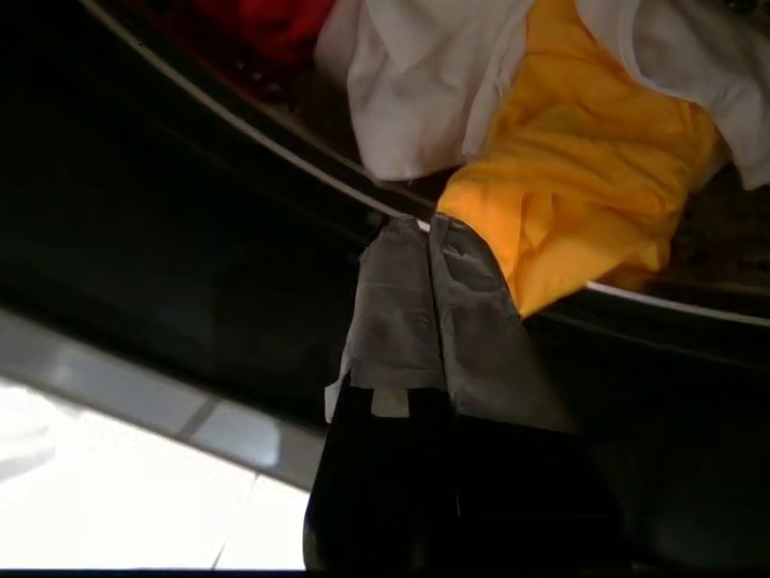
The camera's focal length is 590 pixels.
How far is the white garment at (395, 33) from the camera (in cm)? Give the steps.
Real size ~ 8.7 cm
Opposite edges: (335, 6), (509, 84)
Size in the image = sqrt((509 - 335)**2 + (84 - 6)**2) = 191 px
Depth = focal length * real size / size in the image = 590 * 8.7 / 191 = 26.9 cm
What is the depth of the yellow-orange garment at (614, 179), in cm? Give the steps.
Real size ~ 8.5 cm
Opposite edges: (493, 122), (680, 211)
Size in the image = sqrt((680 - 493)**2 + (211 - 122)**2) = 207 px
Depth = focal length * real size / size in the image = 590 * 8.5 / 207 = 24.2 cm
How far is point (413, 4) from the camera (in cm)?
24.6
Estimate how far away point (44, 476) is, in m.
0.547
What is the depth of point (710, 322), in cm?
23.9
